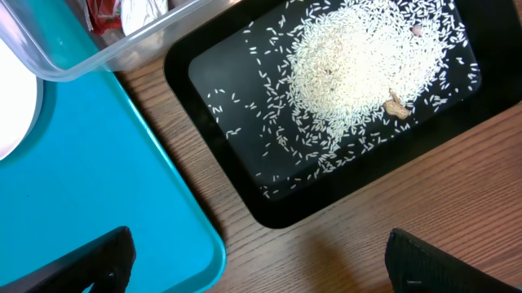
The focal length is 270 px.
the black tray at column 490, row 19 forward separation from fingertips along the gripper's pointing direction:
18.2 centimetres
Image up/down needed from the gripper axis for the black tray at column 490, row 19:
up
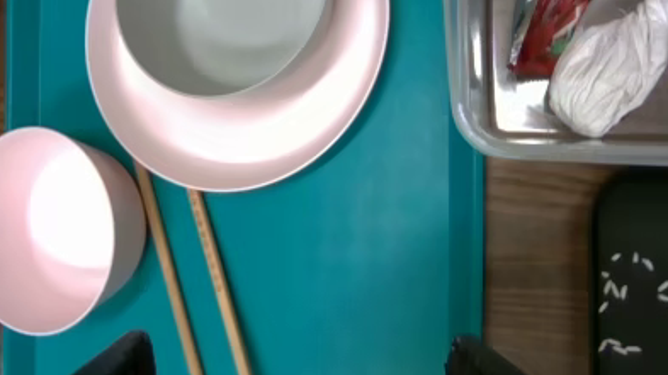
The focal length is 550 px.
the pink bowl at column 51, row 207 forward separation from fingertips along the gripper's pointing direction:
24.4 centimetres
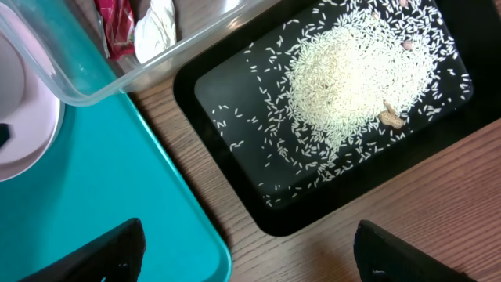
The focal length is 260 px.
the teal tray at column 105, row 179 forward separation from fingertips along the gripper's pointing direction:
16.0 centimetres
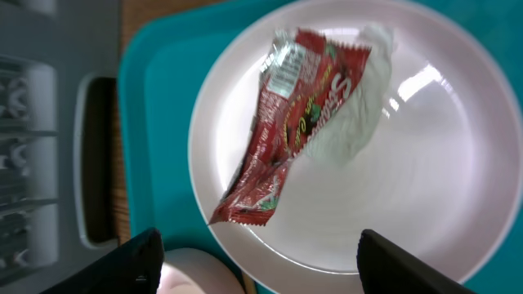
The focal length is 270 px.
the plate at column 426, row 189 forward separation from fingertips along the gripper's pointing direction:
5.5 centimetres
